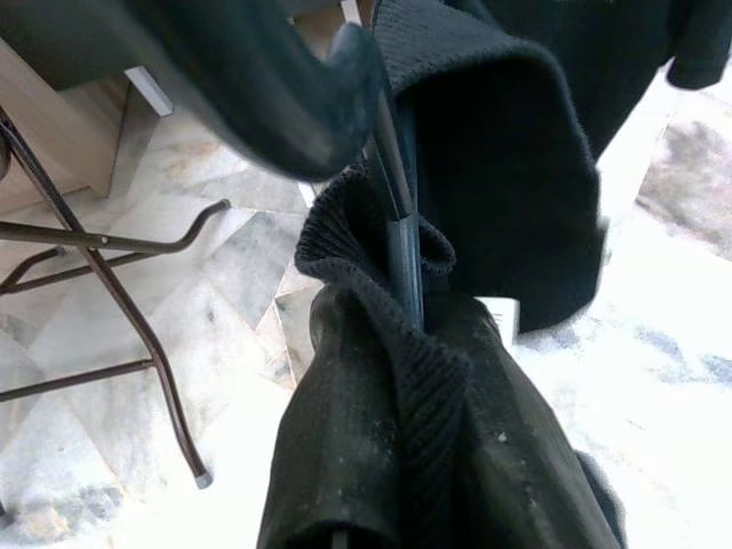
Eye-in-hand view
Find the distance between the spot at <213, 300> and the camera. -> It's about 37.9 inches away.
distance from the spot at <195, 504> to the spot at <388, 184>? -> Approximately 33.8 inches.
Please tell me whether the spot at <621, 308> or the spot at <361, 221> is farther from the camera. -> I'd go with the spot at <621, 308>.
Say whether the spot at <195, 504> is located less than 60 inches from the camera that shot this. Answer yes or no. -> Yes.
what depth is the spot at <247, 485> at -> Depth: 30.5 inches.
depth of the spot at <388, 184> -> It's roughly 2.8 inches from the lens.
